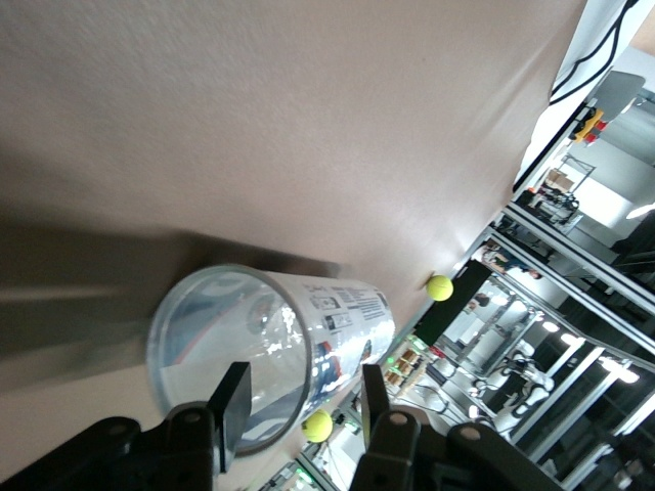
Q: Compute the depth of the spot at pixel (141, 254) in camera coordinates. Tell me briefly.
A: Around 0.140 metres.
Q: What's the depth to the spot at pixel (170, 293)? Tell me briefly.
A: 0.167 metres, roughly.
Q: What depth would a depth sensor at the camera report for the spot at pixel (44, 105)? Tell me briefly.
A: 0.086 metres or so.
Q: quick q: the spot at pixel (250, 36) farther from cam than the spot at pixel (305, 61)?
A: No
